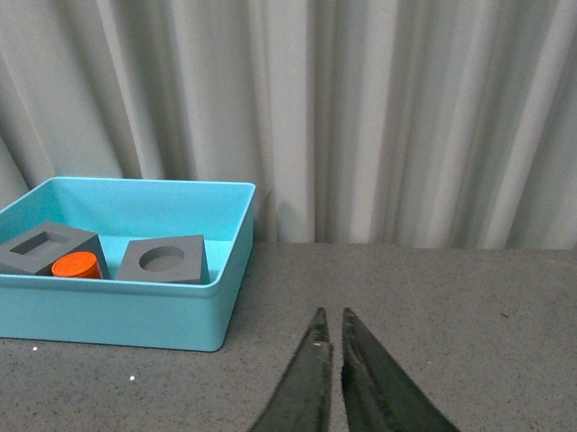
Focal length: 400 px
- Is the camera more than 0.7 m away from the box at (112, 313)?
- No
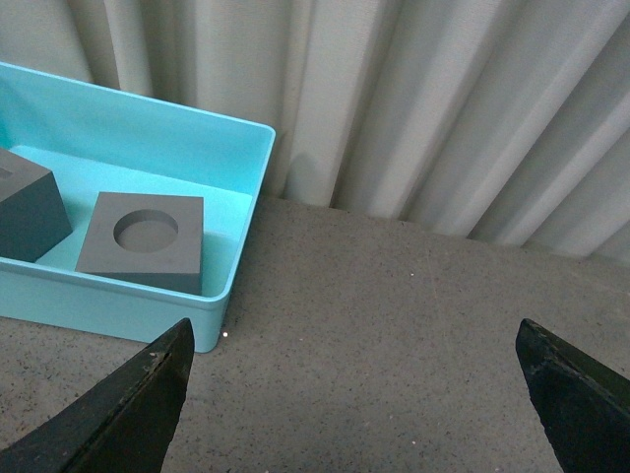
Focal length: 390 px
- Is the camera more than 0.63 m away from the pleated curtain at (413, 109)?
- No
